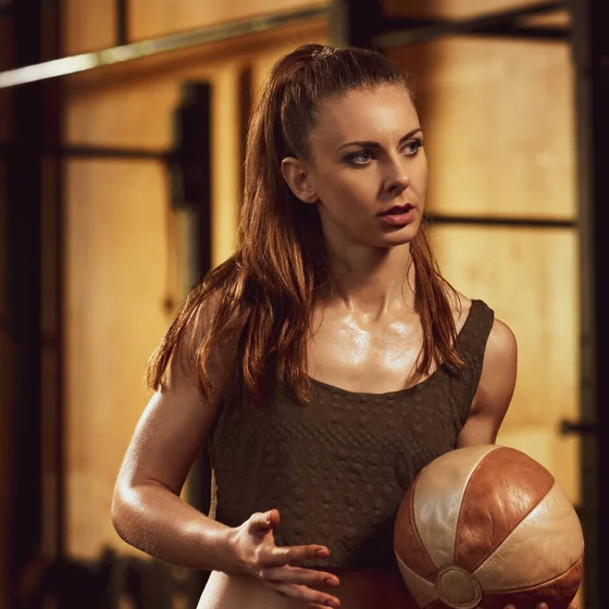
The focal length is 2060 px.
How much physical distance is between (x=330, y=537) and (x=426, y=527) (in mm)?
205

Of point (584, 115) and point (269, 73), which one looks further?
point (584, 115)

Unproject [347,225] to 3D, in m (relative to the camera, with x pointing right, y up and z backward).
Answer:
(0.06, 0.11, -2.79)

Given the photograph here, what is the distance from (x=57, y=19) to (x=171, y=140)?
1.16 m

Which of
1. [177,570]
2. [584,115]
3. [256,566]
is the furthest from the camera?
[177,570]

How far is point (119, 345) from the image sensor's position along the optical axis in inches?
306

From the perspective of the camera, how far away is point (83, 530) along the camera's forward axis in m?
8.00

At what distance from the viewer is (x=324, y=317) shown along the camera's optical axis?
2893 mm

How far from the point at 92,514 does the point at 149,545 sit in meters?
5.22

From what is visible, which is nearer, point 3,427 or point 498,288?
point 498,288

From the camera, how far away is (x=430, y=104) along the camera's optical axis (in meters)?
6.11

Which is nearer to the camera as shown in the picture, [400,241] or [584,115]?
[400,241]

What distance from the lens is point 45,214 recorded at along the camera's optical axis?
8.08m

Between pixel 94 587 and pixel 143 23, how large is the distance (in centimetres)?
214

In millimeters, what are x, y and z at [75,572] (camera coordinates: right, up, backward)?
(-883, -1034, -7937)

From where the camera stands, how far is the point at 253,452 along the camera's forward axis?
9.27 ft

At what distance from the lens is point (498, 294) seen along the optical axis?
19.8ft

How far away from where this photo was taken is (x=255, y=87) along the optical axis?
6.80 meters

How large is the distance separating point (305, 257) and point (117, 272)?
15.9 ft

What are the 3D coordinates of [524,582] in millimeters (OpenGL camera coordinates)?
(274, -346, -2561)

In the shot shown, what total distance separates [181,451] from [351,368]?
269mm

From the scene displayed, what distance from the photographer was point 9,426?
8.27 metres

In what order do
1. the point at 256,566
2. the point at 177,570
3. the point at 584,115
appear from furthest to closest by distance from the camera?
the point at 177,570 > the point at 584,115 > the point at 256,566
